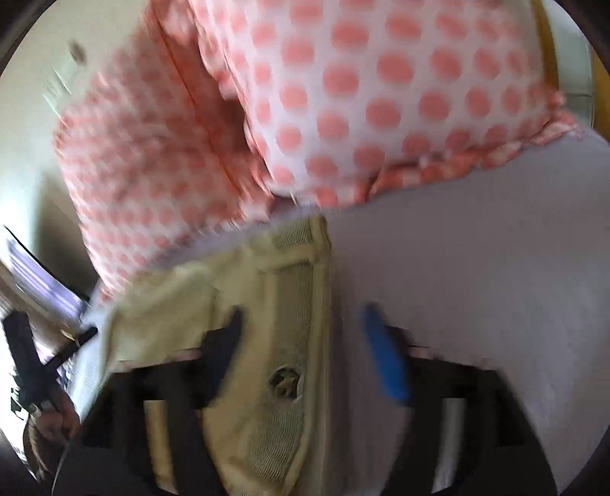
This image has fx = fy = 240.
Q: Looking at this photo, what's the depth of the spot at x=381, y=278?
A: about 153 mm
Q: the depth at the spot at x=349, y=313?
A: about 149 mm
Q: Say the depth of the spot at x=487, y=260.
A: about 119 mm
